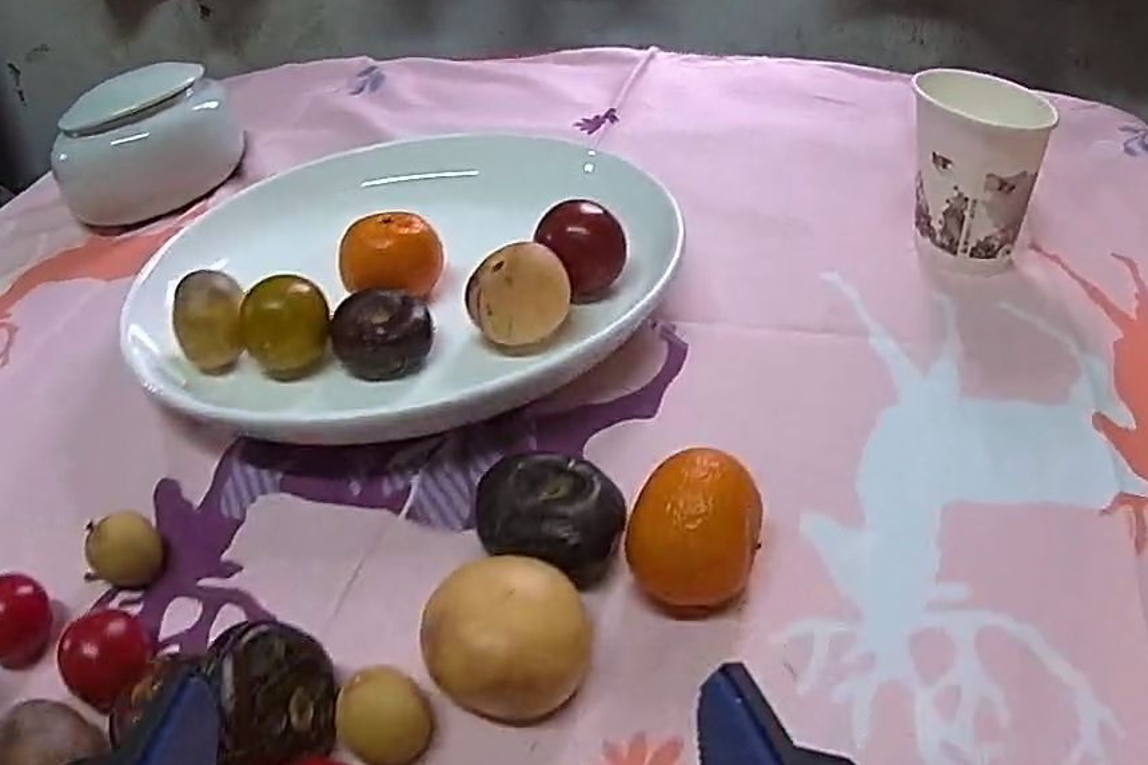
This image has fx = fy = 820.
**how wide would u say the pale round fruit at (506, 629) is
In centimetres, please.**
4.5 cm

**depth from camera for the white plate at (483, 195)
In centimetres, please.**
42.3 cm

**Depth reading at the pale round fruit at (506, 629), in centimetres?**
20.6 cm

